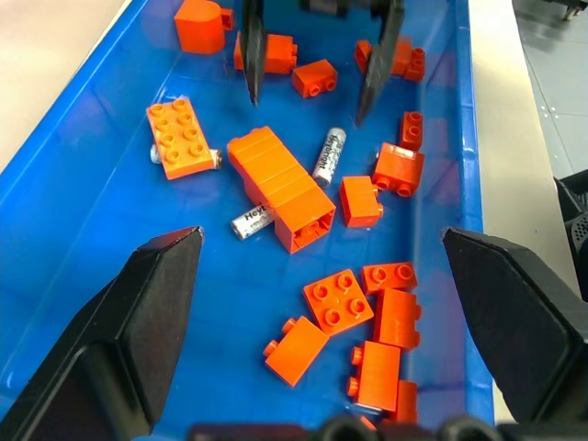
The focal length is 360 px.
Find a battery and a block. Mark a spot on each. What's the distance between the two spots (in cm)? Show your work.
Battery: pixel (250, 222), depth ≈ 20.9 cm
Block: pixel (335, 299), depth ≈ 19.3 cm
Offset in the image plane ≈ 6.2 cm
Depth offset = 20.9 - 19.3 = 1.6 cm
Distance = √(offset in the image plane² + depth offset²) = √(6.2² + 1.6²) = 6.4 cm
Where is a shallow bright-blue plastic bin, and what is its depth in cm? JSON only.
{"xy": [84, 197], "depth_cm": 21.2}
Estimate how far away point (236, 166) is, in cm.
22.0
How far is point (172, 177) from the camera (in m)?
0.219
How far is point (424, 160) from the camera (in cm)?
24.0
